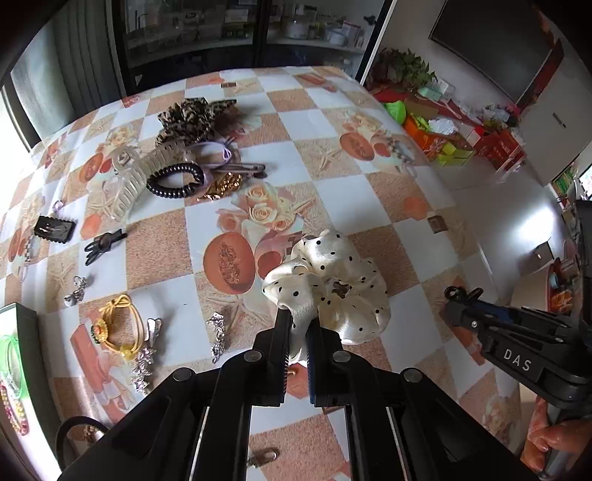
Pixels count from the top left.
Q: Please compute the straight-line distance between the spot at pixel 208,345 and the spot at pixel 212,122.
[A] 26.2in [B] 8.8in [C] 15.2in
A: B
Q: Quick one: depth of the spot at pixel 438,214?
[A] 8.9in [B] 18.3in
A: A
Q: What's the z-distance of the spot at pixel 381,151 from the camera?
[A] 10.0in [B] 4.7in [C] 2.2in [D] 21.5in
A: A
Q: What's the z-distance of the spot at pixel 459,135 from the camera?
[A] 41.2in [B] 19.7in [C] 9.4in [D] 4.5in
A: A
